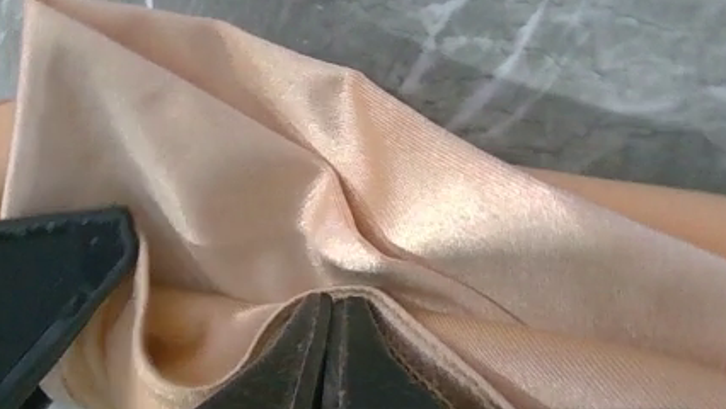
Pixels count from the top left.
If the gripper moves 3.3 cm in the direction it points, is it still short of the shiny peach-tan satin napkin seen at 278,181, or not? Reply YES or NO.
NO

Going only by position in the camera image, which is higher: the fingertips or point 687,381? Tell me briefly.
The fingertips are higher in the camera image.

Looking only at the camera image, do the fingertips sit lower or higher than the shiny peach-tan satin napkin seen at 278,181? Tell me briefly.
The fingertips are lower in the camera image.

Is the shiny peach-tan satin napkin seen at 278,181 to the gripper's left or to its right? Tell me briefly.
Pretty sure it's left.

